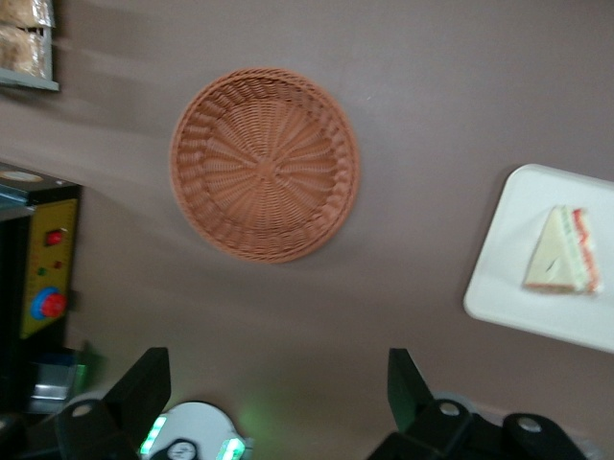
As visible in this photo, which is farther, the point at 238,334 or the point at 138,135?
the point at 238,334

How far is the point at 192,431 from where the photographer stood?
2.164 feet

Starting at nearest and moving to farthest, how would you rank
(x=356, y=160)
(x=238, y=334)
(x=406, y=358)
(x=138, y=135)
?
(x=406, y=358)
(x=356, y=160)
(x=138, y=135)
(x=238, y=334)

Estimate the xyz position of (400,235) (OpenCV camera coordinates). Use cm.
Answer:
(15.2, 0.0, 62.4)

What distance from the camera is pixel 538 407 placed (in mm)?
670

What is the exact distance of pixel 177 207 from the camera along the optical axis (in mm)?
649

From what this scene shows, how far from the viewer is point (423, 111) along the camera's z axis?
22.78 inches

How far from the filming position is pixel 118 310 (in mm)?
704

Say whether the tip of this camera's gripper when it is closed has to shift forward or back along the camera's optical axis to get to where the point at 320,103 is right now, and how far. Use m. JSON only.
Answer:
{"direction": "forward", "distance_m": 0.377}

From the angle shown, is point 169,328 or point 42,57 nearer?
point 42,57

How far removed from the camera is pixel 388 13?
553mm

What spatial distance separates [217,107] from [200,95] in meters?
0.036

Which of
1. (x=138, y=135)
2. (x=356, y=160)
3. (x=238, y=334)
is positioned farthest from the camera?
(x=238, y=334)

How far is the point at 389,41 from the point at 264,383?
2.075ft

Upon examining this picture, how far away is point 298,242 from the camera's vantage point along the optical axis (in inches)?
23.76

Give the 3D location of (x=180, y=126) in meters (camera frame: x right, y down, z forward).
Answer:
(-0.196, -0.166, 0.565)

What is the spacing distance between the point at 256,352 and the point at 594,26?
743 millimetres

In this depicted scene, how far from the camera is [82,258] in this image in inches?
27.04

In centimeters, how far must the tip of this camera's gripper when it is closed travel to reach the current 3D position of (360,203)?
47.6

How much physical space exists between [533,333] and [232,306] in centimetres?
53.2

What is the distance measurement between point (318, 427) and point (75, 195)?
61.8 cm

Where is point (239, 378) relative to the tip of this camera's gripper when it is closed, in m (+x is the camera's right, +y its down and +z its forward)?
(-0.123, 0.223, 0.549)

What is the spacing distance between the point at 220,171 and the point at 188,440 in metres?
0.467

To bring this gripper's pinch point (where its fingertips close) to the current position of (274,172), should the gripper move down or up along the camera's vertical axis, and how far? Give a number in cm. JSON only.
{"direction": "up", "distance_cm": 15.4}

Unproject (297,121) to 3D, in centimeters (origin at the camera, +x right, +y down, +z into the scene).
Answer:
(-1.9, -18.0, 58.8)

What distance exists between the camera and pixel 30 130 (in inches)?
25.27

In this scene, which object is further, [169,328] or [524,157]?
[169,328]
